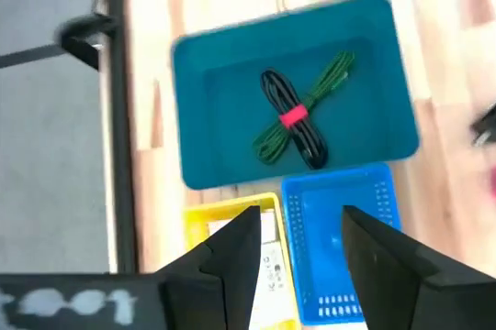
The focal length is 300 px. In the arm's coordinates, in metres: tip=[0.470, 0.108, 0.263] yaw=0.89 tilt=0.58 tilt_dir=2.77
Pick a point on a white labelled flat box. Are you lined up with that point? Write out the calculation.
White labelled flat box: pixel (274, 265)
Going straight down, the gripper lands at: (328, 224)
Error right in the picture ≈ -0.059 m
Error up in the picture ≈ -0.044 m
Picture right, in the arm's axes = (cos(yaw), sin(yaw)) = (cos(0.89), sin(0.89)) = (0.629, 0.777)
Picture up, in the arm's axes = (-sin(yaw), cos(yaw)) = (-0.777, 0.629)
Move = error right × picture right + error up × picture up = -0.059 × (0.629, 0.777) + (-0.044) × (-0.777, 0.629) = (-0.003, -0.074) m
Goal = tip + move = (0.470, 0.108) + (-0.003, -0.074) = (0.467, 0.034) m
Length of the move = √((-0.003)² + (-0.074)²) = 0.074 m
Lined up (within 0.02 m)? 0.074 ≥ 0.02, so no
